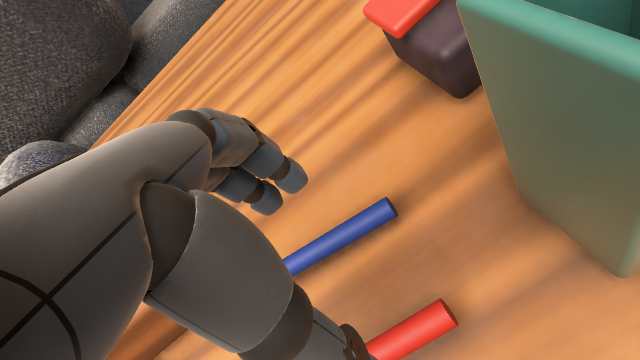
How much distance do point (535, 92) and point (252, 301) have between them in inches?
3.66

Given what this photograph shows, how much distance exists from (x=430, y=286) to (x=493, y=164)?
0.085 m

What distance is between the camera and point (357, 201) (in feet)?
0.835

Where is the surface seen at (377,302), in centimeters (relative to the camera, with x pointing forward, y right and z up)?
(21.1, 3.7, -7.8)

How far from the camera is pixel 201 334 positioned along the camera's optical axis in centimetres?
7.6

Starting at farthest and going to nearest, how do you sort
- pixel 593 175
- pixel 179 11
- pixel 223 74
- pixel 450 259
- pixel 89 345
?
1. pixel 179 11
2. pixel 223 74
3. pixel 450 259
4. pixel 593 175
5. pixel 89 345

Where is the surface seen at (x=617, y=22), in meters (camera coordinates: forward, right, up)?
(0.118, 0.106, 0.056)

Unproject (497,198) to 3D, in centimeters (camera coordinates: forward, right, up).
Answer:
(19.7, 10.6, -1.1)

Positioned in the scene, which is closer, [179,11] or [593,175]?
[593,175]

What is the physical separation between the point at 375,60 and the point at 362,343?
268 millimetres

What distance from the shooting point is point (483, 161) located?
0.212 metres

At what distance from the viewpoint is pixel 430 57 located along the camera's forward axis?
0.716 feet

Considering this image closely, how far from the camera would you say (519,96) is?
4.01 inches

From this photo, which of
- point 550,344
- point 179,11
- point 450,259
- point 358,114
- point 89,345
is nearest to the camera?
point 89,345

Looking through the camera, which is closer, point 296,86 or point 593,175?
point 593,175

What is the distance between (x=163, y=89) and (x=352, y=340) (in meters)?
0.638

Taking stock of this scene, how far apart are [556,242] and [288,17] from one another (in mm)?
419

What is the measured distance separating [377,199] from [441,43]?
11.2 centimetres

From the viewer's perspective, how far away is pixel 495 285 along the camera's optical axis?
17.9 cm

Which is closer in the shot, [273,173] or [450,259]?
[273,173]

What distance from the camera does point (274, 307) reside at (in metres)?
0.079

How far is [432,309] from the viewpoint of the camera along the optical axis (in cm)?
17.7

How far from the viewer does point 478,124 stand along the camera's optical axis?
225mm
